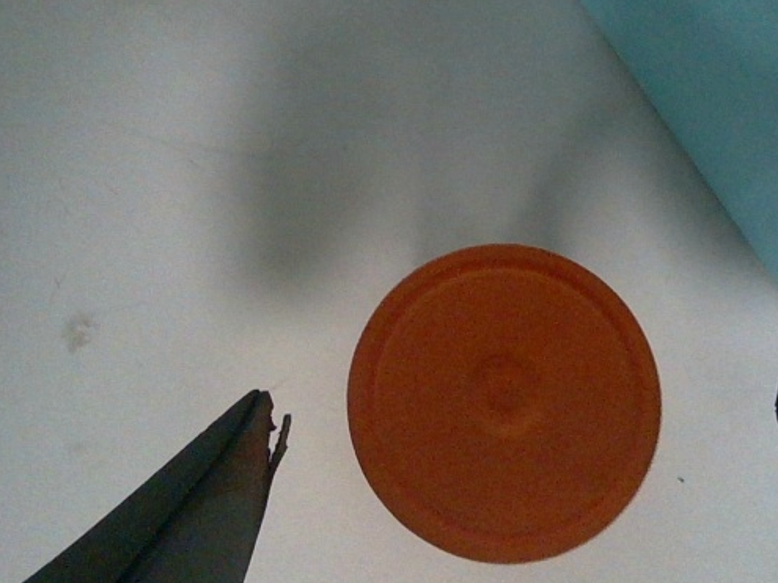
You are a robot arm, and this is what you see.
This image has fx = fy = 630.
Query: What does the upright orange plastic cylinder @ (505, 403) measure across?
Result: Somewhere near 1.8in.
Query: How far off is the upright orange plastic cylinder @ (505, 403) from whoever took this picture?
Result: 3.7in from the camera.
